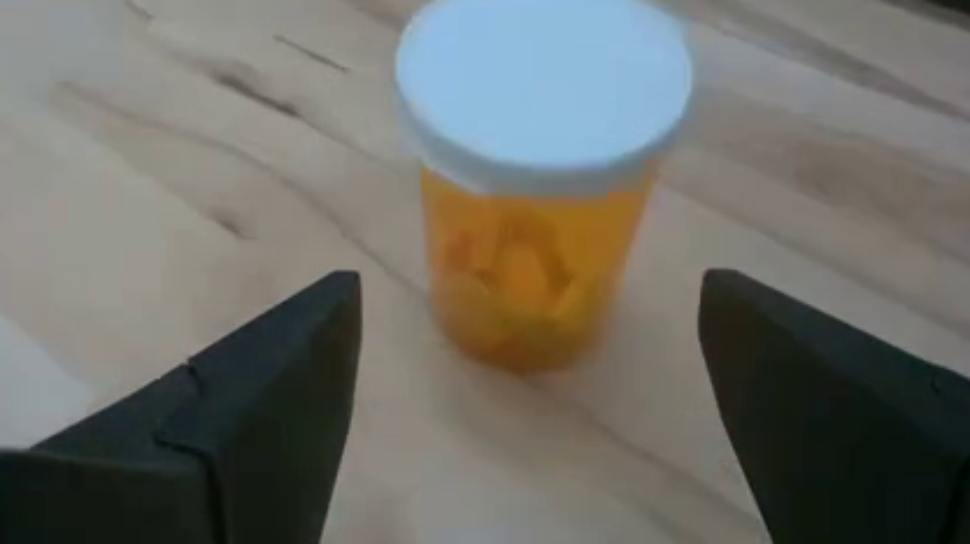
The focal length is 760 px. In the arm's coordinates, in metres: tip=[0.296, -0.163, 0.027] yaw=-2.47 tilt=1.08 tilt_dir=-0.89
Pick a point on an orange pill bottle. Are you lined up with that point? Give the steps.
Orange pill bottle: at (543, 61)
Where the gripper would land, going straight down: (517, 430)
Error right in the picture ≈ 0.001 m
Error up in the picture ≈ 0.031 m
Picture right, in the arm's axes = (cos(yaw), sin(yaw)) = (cos(-2.47), sin(-2.47)) = (-0.783, -0.622)
Picture up, in the arm's axes = (-sin(yaw), cos(yaw)) = (0.622, -0.783)
Move = error right · picture right + error up · picture up = 0.001 · (-0.783, -0.622) + 0.031 · (0.622, -0.783) = (0.018, -0.025) m
Target = tip + move = (0.296, -0.163) + (0.018, -0.025) = (0.314, -0.188) m
Length of the move = √(0.018² + (-0.025)²) = 0.031 m
Lined up (within 0.02 m)? 0.031 ≥ 0.02, so no
